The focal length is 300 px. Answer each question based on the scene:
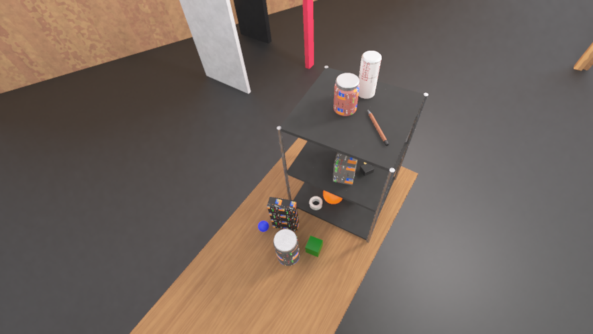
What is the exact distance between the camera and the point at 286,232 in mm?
1007

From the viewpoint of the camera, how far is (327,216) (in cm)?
118.3

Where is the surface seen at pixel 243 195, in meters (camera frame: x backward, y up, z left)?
(-2.163, -0.204, 0.387)

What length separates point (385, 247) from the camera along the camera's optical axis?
1872mm

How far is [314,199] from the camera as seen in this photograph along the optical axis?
3.985ft

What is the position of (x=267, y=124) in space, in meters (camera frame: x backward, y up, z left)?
(-2.569, 0.363, 0.248)

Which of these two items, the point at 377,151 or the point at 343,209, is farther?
the point at 343,209

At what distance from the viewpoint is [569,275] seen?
171.2cm

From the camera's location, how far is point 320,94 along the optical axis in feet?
3.08

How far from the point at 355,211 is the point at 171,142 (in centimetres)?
189.2

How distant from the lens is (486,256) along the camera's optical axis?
1801 mm

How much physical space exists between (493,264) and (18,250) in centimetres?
305.8

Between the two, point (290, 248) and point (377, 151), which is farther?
point (290, 248)

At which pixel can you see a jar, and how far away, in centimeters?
(346,94), 80.5 centimeters

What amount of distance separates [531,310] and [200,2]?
2.96m

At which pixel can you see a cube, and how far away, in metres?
(314, 246), 1.074 metres

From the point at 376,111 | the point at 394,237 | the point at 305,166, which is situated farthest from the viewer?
the point at 394,237

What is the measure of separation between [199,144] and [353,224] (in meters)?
1.73

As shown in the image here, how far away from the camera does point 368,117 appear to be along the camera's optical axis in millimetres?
867
